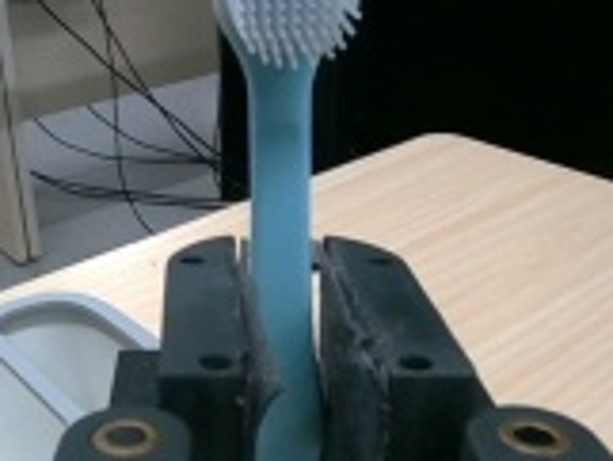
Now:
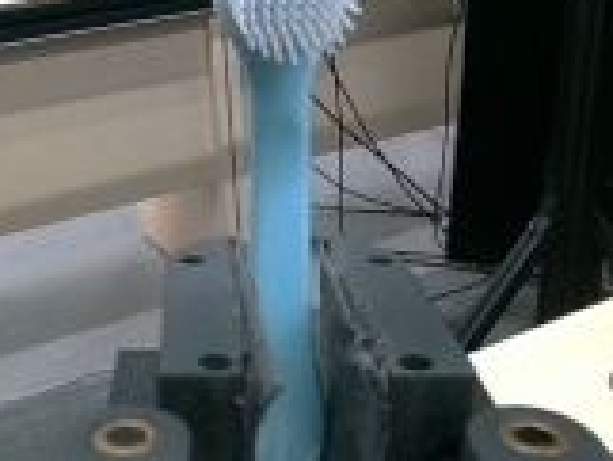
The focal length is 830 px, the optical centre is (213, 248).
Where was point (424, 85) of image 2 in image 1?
[196, 33]
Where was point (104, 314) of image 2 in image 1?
out of view
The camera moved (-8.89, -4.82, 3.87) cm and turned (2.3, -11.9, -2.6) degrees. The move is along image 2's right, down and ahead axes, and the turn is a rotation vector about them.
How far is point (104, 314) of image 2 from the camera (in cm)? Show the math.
Same point in image 1: out of view, so can't triangulate
Estimated depth ≈ 194.0 cm
